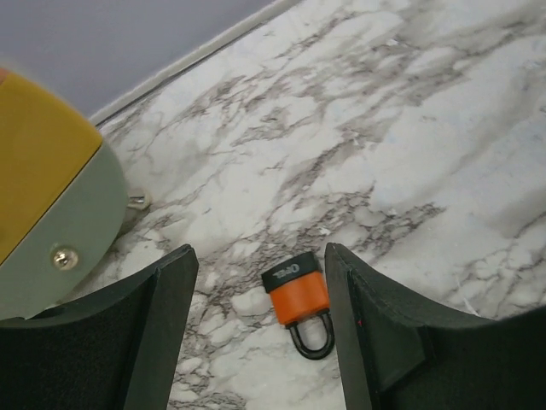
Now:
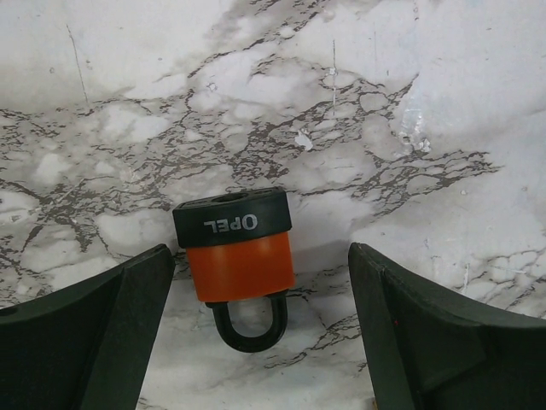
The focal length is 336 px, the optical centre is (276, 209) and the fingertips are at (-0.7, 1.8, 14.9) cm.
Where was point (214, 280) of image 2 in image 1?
[283, 308]
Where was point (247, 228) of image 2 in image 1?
[294, 271]
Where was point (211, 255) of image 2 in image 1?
[279, 292]
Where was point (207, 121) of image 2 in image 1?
[277, 237]
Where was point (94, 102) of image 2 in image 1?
[228, 244]
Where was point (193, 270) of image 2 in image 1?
[273, 305]
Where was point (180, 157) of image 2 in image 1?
[266, 257]
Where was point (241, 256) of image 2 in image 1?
[293, 289]
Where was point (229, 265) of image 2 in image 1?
[288, 295]
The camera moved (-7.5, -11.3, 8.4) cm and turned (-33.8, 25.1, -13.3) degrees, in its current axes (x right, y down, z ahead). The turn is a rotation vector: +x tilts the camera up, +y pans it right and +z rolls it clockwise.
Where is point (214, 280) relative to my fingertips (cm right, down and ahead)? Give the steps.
Match in image 1: (283, 308)
Lens distortion: small
With the camera's turn undone = (283, 308) rotated by (33.8, -25.1, 13.3) degrees = (122, 81)
Shift in y = 81 − 280 = -199 px
Pixels from centre = 81 − 209 = -128 px
Depth = (focal length × move down − pixels from centre × move ahead) / shift = (336 × (-11.3) − (-128) × 8.4) / (-199) = (-3796.8 − (-1075.2)) / (-199) = -2721.6 / (-199) = 13.7 cm
Right of the camera = (x − centre x) × depth / focal length = (214 − 276) × 13.7 / 336 = -2.5 cm
Down from the camera = (y − centre y) × depth / focal length = (280 − 209) × 13.7 / 336 = 2.9 cm
From the fingertips = (right, down, depth) − fingertips = (-2.5, 2.9, 13.7) − (-0.7, 1.8, 14.9) = (-1.8, 1.1, -1.2) cm
Between the fingers? yes
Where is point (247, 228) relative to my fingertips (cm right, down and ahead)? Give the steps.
Match in image 1: (294, 271)
Lens distortion: small
With the camera's turn undone = (294, 271) rotated by (33.8, -25.1, 13.3) degrees = (141, 41)
Shift in y = 41 − 228 = -187 px
Pixels from centre = 41 − 209 = -168 px
Depth = (focal length × move down − pixels from centre × move ahead) / shift = (336 × (-11.3) − (-168) × 8.4) / (-187) = (-3796.8 − (-1411.2)) / (-187) = -2385.6 / (-187) = 12.8 cm
Right of the camera = (x − centre x) × depth / focal length = (247 − 276) × 12.8 / 336 = -1.1 cm
Down from the camera = (y − centre y) × depth / focal length = (228 − 209) × 12.8 / 336 = 0.7 cm
From the fingertips = (right, down, depth) − fingertips = (-1.1, 0.7, 12.8) − (-0.7, 1.8, 14.9) = (-0.4, -1.1, -2.1) cm
Between the fingers? no
